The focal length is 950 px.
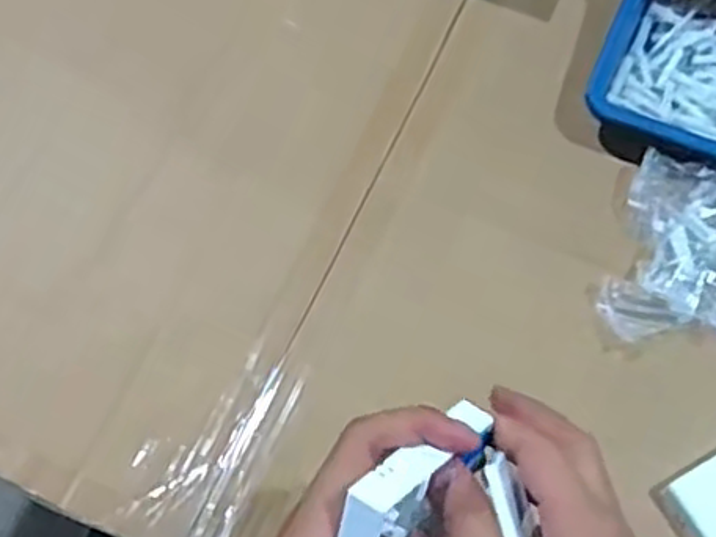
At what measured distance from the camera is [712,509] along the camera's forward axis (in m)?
0.50

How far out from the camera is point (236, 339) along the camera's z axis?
1.877ft

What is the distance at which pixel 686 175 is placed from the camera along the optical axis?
0.58 m

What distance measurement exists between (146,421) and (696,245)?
339mm

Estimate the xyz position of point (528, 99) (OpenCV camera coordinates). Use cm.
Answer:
(11.1, -10.8, 62.3)

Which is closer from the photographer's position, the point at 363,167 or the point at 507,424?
the point at 507,424

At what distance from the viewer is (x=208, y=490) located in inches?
20.98

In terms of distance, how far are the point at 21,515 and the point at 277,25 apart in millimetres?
854

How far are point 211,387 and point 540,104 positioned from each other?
0.28 m

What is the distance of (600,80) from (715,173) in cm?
8.9

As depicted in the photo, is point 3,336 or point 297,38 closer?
point 3,336

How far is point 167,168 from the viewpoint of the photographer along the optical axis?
62.6cm

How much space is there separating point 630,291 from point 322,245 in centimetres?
18.8

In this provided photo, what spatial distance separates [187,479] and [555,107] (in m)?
0.33

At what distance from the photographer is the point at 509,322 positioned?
620 mm

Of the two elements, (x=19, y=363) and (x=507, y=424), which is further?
(x=19, y=363)

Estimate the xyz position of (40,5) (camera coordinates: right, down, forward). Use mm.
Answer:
(-220, -180, 668)

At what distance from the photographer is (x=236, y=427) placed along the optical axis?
54.7 centimetres

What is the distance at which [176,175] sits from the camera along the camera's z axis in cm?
62.3

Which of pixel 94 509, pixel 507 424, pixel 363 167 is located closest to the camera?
pixel 507 424

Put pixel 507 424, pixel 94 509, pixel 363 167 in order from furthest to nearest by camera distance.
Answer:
pixel 363 167 > pixel 94 509 > pixel 507 424

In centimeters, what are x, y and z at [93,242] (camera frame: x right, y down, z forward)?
(-16.8, -1.5, 60.5)

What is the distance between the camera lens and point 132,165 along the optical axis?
2.056 ft
